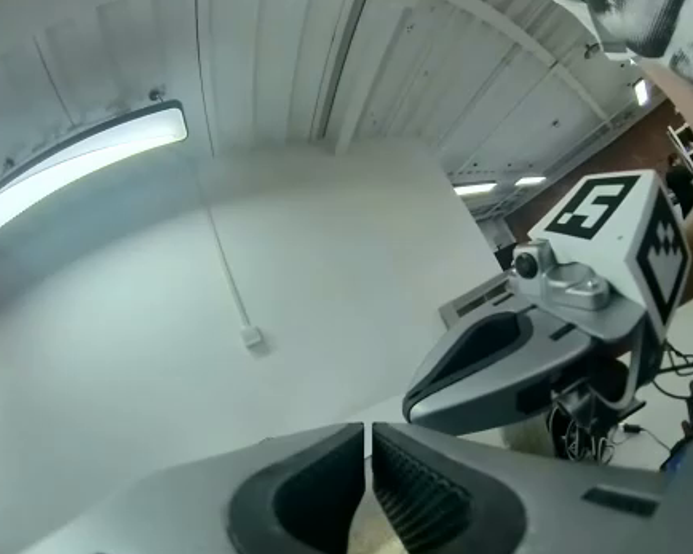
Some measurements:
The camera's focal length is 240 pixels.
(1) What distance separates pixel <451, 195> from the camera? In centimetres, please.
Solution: 202.6 centimetres.
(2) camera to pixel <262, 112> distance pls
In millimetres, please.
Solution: 1448 millimetres.
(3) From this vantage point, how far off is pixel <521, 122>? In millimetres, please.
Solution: 2444 millimetres.
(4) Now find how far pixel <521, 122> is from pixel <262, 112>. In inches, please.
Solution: 123.5 inches.
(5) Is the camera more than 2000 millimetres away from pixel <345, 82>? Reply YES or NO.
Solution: NO.
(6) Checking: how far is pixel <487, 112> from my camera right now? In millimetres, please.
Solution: 2173 millimetres.
